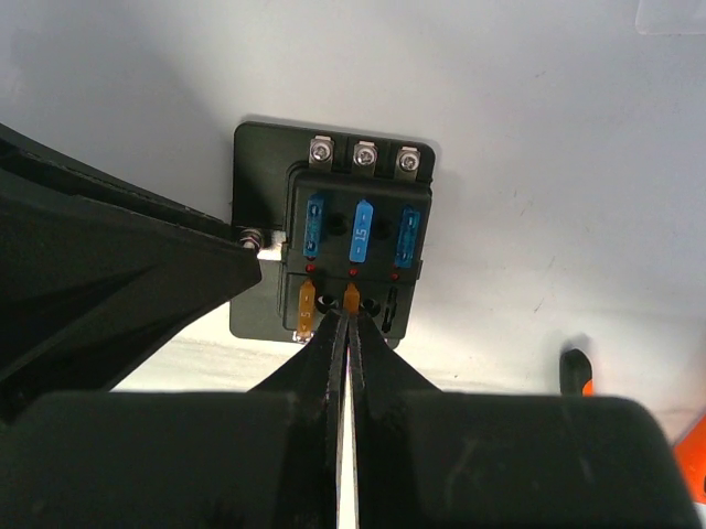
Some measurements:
Estimate the camera's range to the spot at pixel (190, 289). [cm] Number only.
Answer:
12.4
Tell me how far it is between the spot at pixel (179, 241) and the spot at pixel (484, 325). [cm] Number only.
Answer:
12.8
depth of the spot at pixel (484, 325)
[cm] Number only.
Answer:
18.6
Please report the distance between the lens and the spot at pixel (99, 386). [cm] Number only.
Answer:
11.7
Tell me the distance from the viewpoint to the spot at pixel (552, 98). [cm] Number only.
Answer:
15.0
Which of these is closer to the viewer: the spot at pixel (179, 241) or the spot at pixel (76, 74)?
Answer:
spot at pixel (179, 241)
